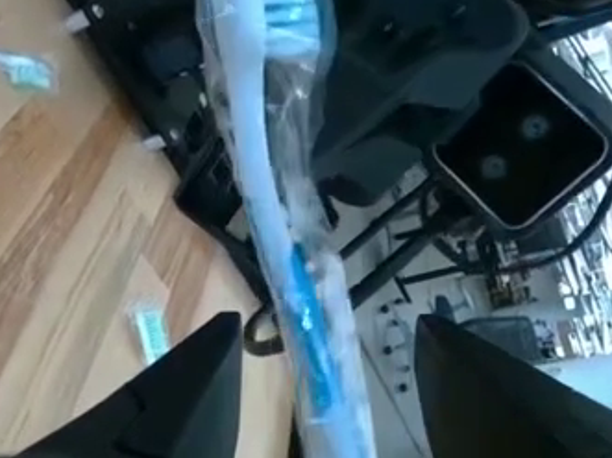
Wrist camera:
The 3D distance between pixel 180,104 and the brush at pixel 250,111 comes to 41.6 cm.
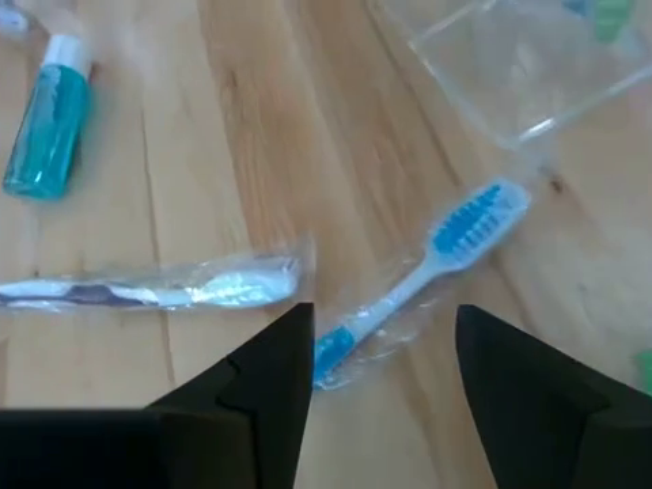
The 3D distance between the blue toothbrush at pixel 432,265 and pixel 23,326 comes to 19.6 cm.
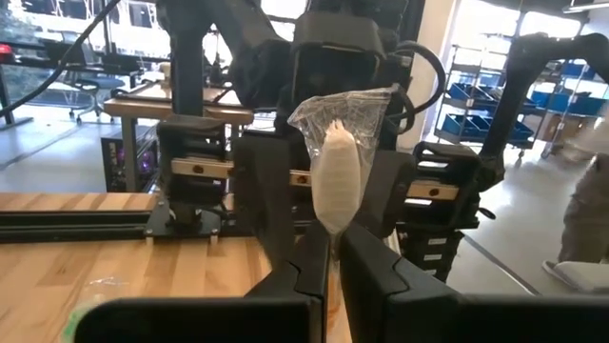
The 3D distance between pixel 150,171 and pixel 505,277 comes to 262.9 cm.
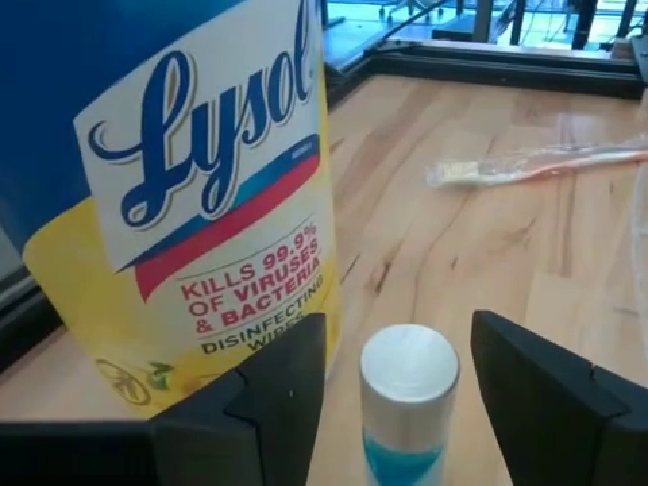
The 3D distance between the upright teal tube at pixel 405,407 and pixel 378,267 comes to 17.1 cm.
